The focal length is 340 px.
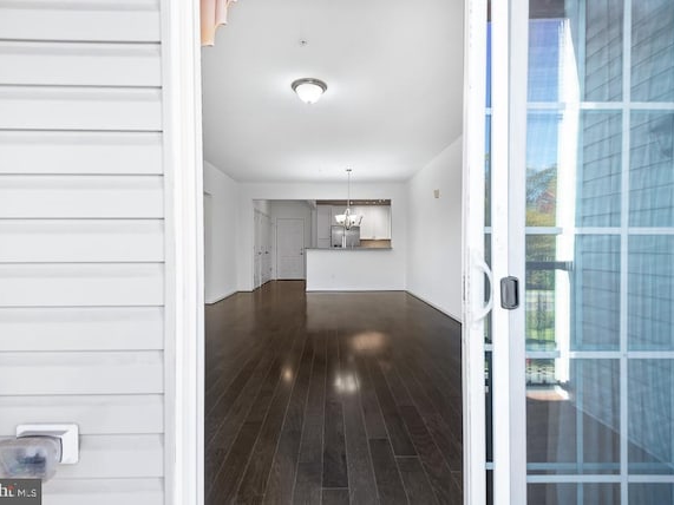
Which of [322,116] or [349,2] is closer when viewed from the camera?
[349,2]

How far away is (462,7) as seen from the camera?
2141mm

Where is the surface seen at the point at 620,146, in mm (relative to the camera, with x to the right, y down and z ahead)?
(824, -308, 973)

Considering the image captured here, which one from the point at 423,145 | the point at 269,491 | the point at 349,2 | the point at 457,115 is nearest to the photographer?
the point at 269,491

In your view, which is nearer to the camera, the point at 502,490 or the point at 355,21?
the point at 502,490

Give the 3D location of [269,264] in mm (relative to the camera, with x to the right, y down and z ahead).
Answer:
(-2166, 396, 10777)

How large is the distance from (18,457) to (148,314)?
1.70 ft

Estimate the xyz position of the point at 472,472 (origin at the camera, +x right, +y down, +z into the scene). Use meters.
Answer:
(0.40, 0.65, 0.99)

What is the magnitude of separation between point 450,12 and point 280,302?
17.5 ft

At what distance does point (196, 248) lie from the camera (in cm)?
103

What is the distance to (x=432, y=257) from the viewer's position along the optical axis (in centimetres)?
591

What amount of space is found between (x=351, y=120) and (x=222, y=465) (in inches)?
143

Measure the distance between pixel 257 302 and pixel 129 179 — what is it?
5678 millimetres

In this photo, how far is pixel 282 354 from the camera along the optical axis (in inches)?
131

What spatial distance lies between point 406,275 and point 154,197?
733 cm

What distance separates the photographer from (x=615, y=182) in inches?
38.2

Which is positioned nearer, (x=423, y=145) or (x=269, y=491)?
(x=269, y=491)

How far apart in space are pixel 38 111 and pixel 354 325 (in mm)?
4057

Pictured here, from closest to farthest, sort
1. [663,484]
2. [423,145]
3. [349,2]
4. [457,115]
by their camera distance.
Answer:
[663,484] < [349,2] < [457,115] < [423,145]

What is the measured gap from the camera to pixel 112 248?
3.23 feet

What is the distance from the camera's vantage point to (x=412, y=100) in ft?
11.4

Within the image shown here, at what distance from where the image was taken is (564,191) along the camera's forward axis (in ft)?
3.22

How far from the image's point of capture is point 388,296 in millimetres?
7206
